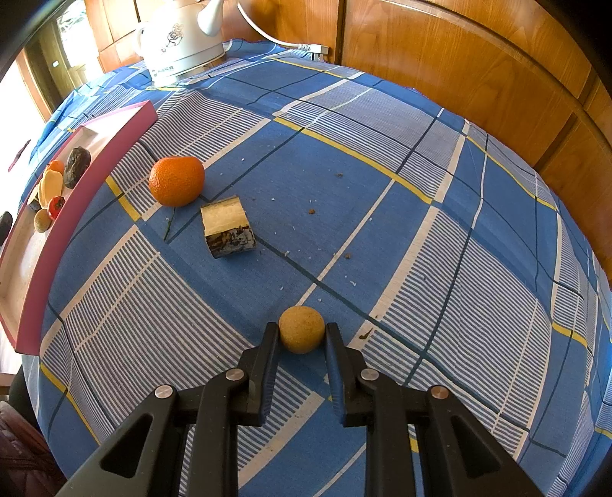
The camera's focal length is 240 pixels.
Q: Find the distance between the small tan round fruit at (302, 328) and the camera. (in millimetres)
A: 108 mm
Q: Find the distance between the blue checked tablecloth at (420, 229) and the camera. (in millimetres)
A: 151 mm
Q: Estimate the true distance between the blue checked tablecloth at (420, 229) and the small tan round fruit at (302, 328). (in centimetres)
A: 11.1 cm
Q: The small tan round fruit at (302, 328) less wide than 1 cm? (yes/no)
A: no
